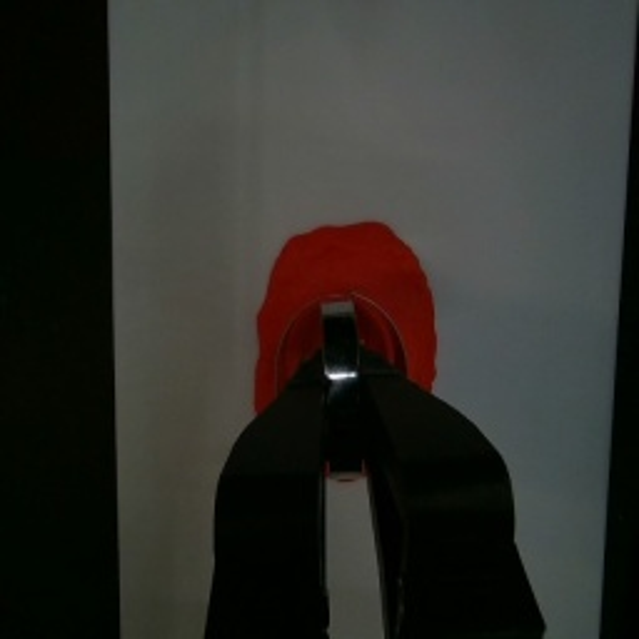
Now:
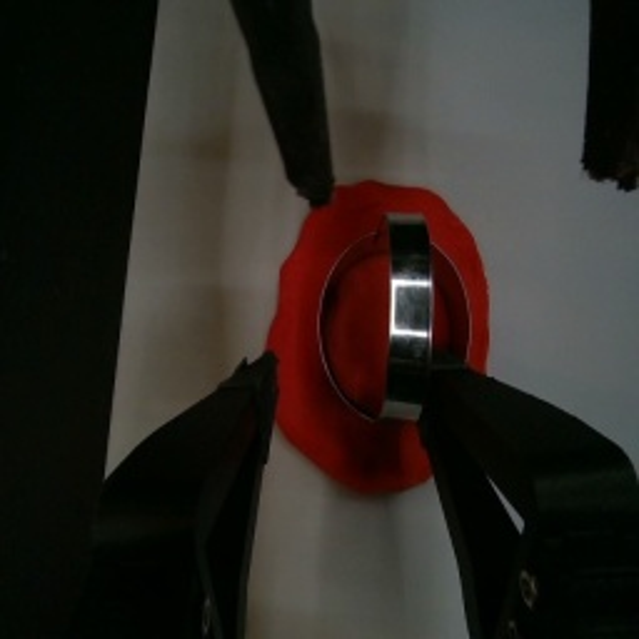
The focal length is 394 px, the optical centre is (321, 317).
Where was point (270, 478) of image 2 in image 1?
hidden
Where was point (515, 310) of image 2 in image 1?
[457, 328]
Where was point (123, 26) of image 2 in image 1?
[93, 66]
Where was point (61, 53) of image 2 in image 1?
[37, 98]
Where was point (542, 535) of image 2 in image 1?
on the gripper
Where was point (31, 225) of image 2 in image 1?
[35, 272]
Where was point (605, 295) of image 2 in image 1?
[533, 312]
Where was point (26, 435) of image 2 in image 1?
[58, 450]
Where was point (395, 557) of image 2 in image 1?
[357, 527]
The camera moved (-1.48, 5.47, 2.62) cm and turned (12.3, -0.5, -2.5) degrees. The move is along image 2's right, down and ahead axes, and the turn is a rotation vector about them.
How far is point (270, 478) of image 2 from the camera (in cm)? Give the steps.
In image 1: hidden, so can't triangulate
Estimated depth ≈ 17.1 cm
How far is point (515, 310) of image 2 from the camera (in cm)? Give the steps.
In image 1: (457, 328)
Lens distortion: small
Without the rotation = (457, 328) rotated by (-12.3, 0.5, 2.5) degrees = (463, 421)
Disparity in y = 421 - 310 = 111 px
Pixels from centre = 421 - 317 = 104 px
Depth = (focal length × move down - pixels from centre × move ahead) / disparity = (394 × 5.47 - 104 × 2.62) / 111 = (2155.18 - 272.48) / 111 = 1882.7 / 111 = 17.0 cm
